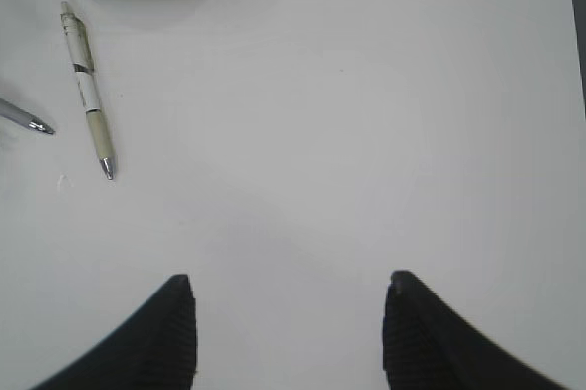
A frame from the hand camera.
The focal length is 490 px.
Horizontally speaking, is the white pen located at 73,24 right of the tool tip? Reply YES or NO.

NO.

To get the white pen located at 73,24 straight ahead of the gripper, up or down in its camera view? Reply in plain English.

Shift up, then it points at the white pen located at 73,24.

How far ahead of the fingertips, along the approach axis, is the white pen located at 73,24 (cm)? Reply in plain English.

About 31.6 centimeters.

